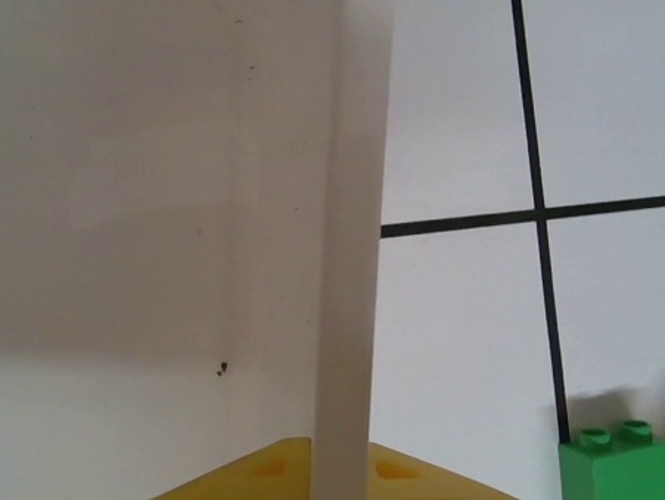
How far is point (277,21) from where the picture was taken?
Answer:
~166mm
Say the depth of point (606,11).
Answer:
~200mm
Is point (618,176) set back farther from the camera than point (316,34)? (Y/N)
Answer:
Y
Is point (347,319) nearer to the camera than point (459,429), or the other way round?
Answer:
point (347,319)
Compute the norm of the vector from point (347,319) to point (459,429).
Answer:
~136mm
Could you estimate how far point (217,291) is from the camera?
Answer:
~157mm
